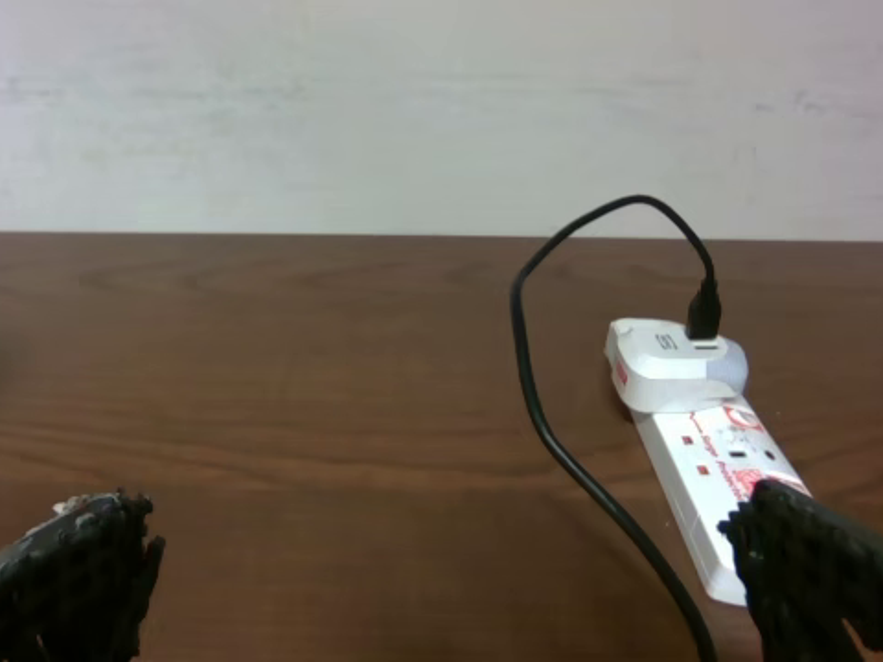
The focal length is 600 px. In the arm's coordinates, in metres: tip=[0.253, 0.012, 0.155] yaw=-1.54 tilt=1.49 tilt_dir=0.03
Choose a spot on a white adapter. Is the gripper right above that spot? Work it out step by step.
White adapter: at (679, 377)
Going straight down, the gripper lands: below the image
Offset right in the image ≈ 0.136 m
Offset up in the image ≈ 0.208 m
Image right, in the arm's axes = (cos(yaw), sin(yaw)) = (cos(-1.54), sin(-1.54)) = (0.031, -1.000)
Image up, in the arm's axes = (-sin(yaw), cos(yaw)) = (1.000, 0.031)
Move = offset right × image right + offset up × image up = 0.136 × (0.031, -1.000) + 0.208 × (1.000, 0.031) = (0.212, -0.130) m
Goal = tip + move = (0.253, 0.012) + (0.212, -0.130) = (0.465, -0.118) m
Distance to move = √(0.212² + (-0.130)²) = 0.249 m
Lined up (within 0.02 m)? 0.249 ≥ 0.02, so no
